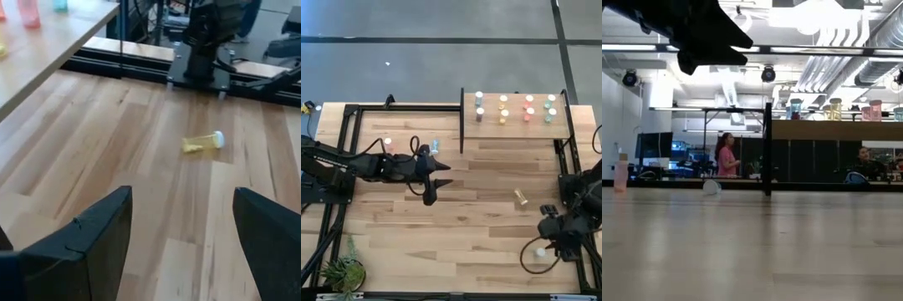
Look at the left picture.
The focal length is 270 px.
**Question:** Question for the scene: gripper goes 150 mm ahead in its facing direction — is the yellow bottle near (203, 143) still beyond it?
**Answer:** Yes.

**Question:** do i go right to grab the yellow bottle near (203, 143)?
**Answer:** Yes.

